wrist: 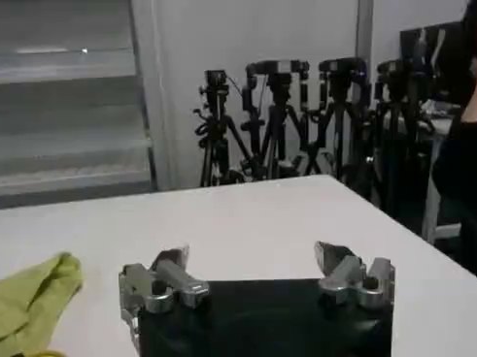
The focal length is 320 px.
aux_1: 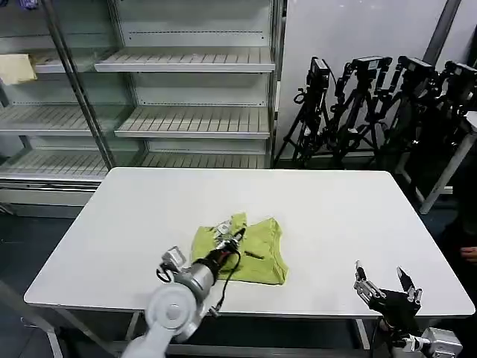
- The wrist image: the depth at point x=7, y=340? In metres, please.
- It's 0.335 m away.
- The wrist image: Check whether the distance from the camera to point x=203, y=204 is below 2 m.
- yes
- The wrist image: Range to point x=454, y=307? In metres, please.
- Roughly 0.336 m from the viewpoint.
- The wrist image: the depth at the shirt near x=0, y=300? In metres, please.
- 0.396 m or so.
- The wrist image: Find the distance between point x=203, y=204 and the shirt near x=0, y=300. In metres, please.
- Close to 0.362 m.
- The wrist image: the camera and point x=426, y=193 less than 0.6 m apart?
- no
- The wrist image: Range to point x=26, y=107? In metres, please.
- Maybe 1.396 m.
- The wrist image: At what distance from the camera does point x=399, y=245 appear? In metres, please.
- The depth is 0.465 m.
